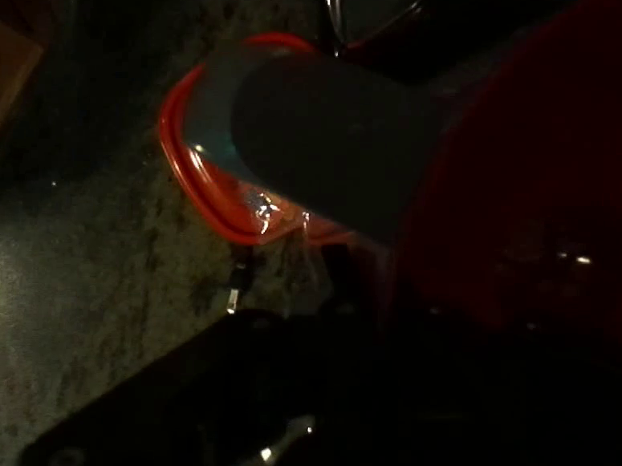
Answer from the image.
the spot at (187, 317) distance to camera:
497mm
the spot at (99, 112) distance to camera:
459mm
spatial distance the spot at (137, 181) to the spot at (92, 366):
159mm
